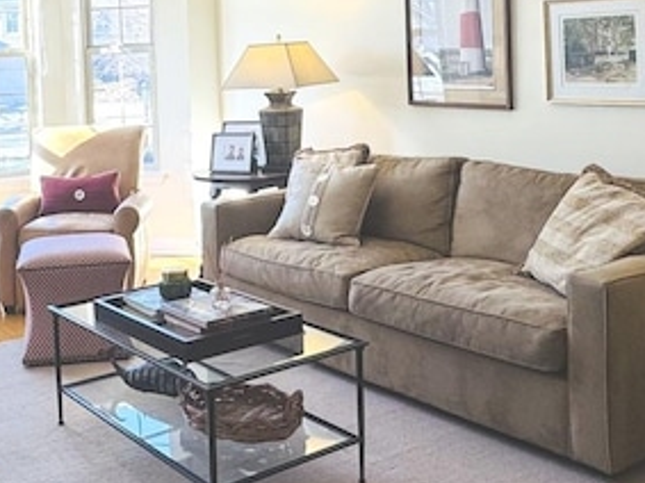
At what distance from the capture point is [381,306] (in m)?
3.68

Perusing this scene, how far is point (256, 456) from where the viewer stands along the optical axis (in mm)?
2952

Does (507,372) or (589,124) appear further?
(589,124)

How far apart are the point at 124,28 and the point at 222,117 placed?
0.90 meters

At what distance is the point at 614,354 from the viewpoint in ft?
9.51

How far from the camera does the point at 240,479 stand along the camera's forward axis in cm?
278

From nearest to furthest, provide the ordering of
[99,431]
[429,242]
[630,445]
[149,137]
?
[630,445]
[99,431]
[429,242]
[149,137]

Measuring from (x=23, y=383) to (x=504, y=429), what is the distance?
208 cm

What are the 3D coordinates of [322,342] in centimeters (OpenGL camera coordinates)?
(0, -33, -316)

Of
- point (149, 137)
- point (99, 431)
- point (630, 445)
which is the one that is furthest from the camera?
point (149, 137)

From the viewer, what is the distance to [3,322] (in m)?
5.22

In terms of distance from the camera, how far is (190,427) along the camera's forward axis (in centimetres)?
317

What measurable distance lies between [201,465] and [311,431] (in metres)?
0.42

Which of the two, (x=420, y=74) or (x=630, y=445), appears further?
(x=420, y=74)

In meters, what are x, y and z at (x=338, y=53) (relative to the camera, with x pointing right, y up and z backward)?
(0.09, 1.03, -5.45)

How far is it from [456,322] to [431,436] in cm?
42

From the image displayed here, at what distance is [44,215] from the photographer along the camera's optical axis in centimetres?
551

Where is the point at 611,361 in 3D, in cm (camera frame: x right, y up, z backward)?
(86, -36, -290)

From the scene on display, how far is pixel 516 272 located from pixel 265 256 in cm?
116

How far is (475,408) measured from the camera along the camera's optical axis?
3368 millimetres

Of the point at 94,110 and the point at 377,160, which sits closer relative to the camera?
the point at 377,160

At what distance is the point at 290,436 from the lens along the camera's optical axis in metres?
3.07

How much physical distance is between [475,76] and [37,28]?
11.1ft
